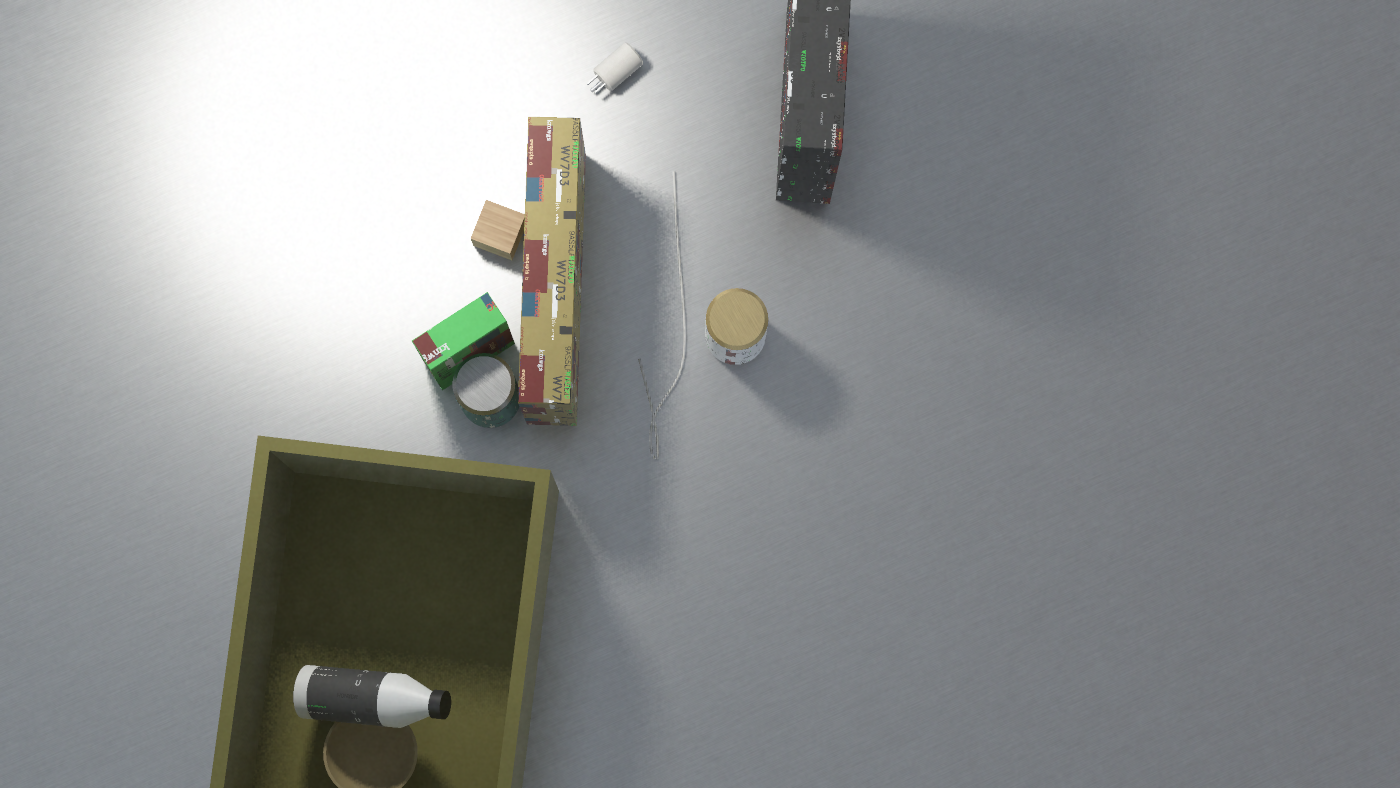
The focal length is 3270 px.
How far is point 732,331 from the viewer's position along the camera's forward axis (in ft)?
11.277

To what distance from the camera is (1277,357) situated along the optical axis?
3.559m

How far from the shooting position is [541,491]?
10.882ft

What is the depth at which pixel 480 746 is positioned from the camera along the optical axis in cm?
350.0

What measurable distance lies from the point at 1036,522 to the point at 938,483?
11.4 centimetres

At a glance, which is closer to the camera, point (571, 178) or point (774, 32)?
point (571, 178)

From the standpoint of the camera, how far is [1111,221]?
3578 millimetres

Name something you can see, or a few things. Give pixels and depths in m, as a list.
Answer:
- bottle (366, 697): 3.396 m
- box (463, 338): 3.391 m

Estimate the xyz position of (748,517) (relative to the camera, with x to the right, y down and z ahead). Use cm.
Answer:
(5.2, 13.4, 353.5)

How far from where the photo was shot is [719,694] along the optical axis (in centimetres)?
351.1

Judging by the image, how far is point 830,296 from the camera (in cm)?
356.6

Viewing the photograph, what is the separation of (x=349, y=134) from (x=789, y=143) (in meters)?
0.563

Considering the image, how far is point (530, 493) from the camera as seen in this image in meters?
3.453

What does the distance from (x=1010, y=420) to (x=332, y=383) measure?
73.8 cm

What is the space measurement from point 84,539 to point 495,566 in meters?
0.445

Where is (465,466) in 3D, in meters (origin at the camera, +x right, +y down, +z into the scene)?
(-0.238, 0.074, 3.320)
